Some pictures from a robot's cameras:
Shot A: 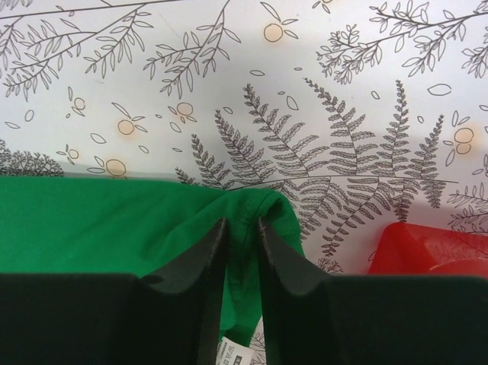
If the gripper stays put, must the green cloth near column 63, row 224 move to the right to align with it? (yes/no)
Yes.
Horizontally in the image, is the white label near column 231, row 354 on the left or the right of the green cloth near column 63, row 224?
Right.
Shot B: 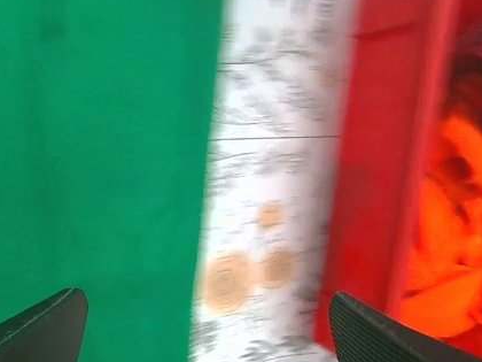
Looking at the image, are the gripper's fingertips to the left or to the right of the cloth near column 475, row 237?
Left.
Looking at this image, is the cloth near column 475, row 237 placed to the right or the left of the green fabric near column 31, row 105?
Right.
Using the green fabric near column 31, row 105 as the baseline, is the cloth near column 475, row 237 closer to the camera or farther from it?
Farther.
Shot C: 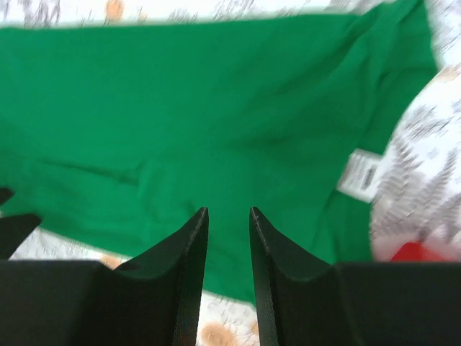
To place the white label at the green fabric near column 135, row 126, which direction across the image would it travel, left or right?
Left.
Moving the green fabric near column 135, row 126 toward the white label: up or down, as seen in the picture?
Down.
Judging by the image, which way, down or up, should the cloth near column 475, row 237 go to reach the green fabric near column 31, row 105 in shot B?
Up.
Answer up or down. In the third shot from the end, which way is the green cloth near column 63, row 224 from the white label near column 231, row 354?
Up.
